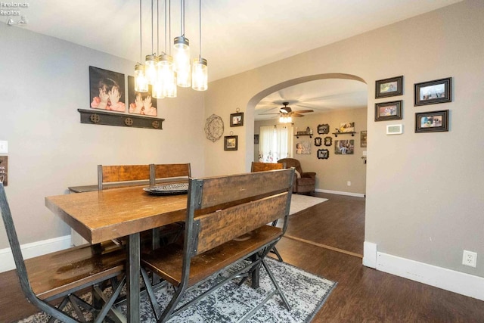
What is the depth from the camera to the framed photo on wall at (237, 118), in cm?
330.1
